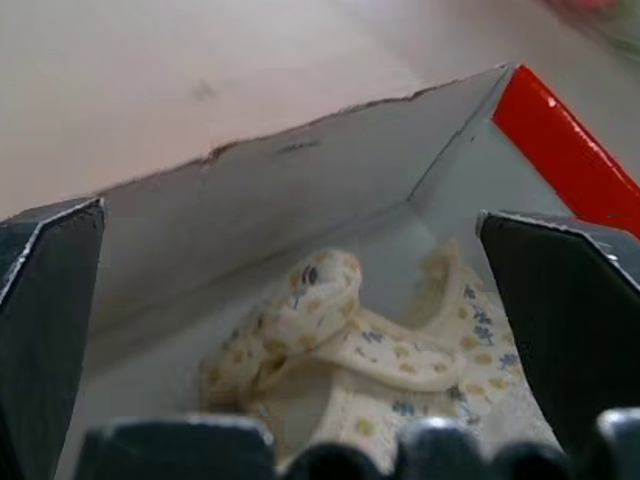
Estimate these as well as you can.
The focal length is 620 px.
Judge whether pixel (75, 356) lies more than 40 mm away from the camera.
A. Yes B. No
A

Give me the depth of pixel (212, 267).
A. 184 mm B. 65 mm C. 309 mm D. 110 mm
A

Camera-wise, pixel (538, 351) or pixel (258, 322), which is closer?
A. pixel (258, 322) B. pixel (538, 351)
B

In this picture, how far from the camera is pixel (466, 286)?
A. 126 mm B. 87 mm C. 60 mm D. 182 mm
D

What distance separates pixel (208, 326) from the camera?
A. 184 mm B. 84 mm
A

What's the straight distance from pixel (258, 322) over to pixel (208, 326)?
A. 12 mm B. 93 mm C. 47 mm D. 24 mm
D

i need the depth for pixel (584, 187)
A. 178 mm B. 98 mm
A

